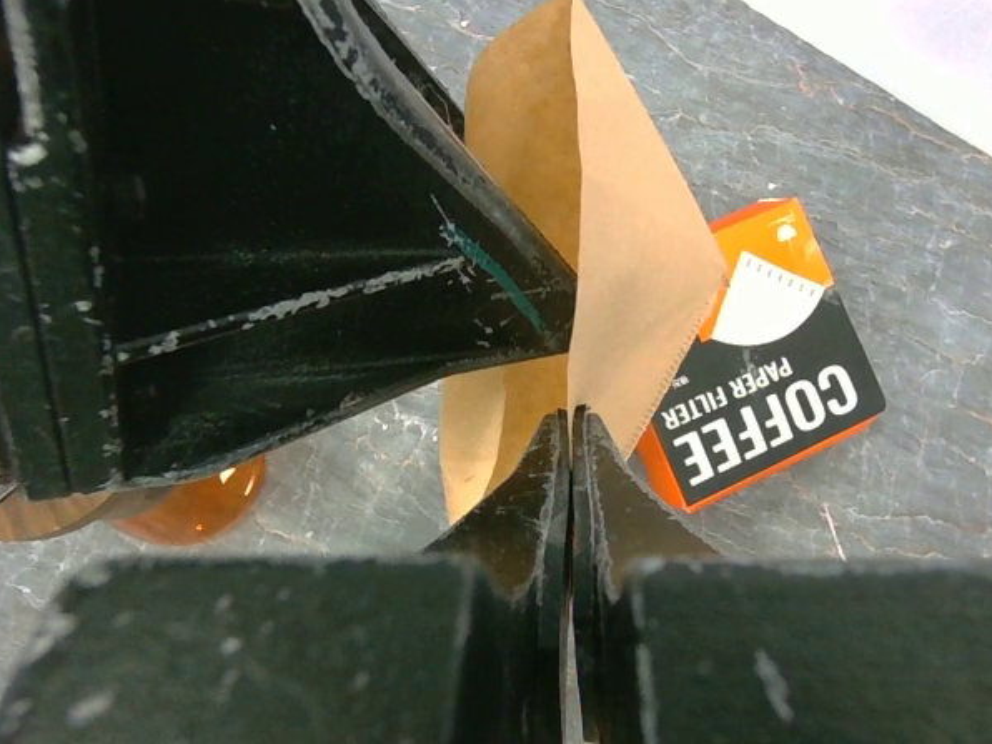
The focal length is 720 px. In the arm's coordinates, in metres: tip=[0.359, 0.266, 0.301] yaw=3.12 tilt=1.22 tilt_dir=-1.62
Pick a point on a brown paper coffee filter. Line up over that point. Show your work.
Brown paper coffee filter: pixel (566, 145)
Spot straight below the gripper: (573, 427)
Gap right in the picture ≈ -0.003 m
Gap up in the picture ≈ 0.046 m
Picture right, in the arm's axes = (cos(yaw), sin(yaw)) = (cos(3.12), sin(3.12)) = (-1.000, 0.022)
Picture up, in the arm's axes = (-sin(yaw), cos(yaw)) = (-0.022, -1.000)
Move = gap right × picture right + gap up × picture up = -0.003 × (-1.000, 0.022) + 0.046 × (-0.022, -1.000) = (0.002, -0.046) m
New position = tip + move = (0.359, 0.266) + (0.002, -0.046) = (0.361, 0.220) m
Length of the move = √(0.002² + (-0.046)²) = 0.046 m
Lined up before the move (within 0.02 m)? 0.046 ≥ 0.02, so no
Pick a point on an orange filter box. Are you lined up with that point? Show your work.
Orange filter box: pixel (773, 393)
Spot straight below the gripper: (573, 427)
Gap right in the picture ≈ 0.121 m
Gap up in the picture ≈ 0.072 m
Picture right, in the arm's axes = (cos(yaw), sin(yaw)) = (cos(3.12), sin(3.12)) = (-1.000, 0.022)
Picture up, in the arm's axes = (-sin(yaw), cos(yaw)) = (-0.022, -1.000)
Move = gap right × picture right + gap up × picture up = 0.121 × (-1.000, 0.022) + 0.072 × (-0.022, -1.000) = (-0.123, -0.069) m
New position = tip + move = (0.359, 0.266) + (-0.123, -0.069) = (0.236, 0.197) m
Length of the move = √((-0.123)² + (-0.069)²) = 0.141 m
Lined up (within 0.02 m)? 0.141 ≥ 0.02, so no
